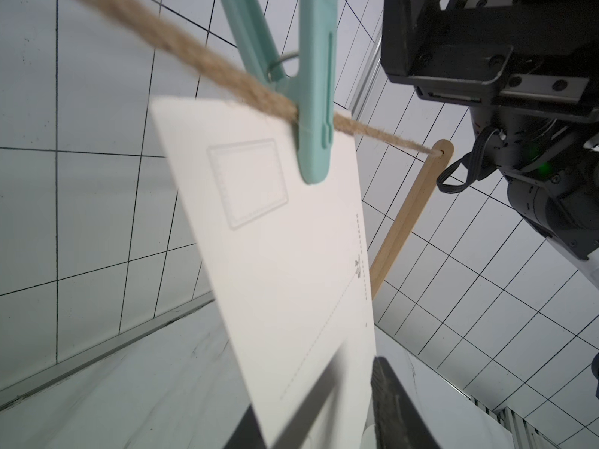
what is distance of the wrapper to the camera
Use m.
I can't spot any wrapper.
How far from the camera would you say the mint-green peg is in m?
0.066 m.
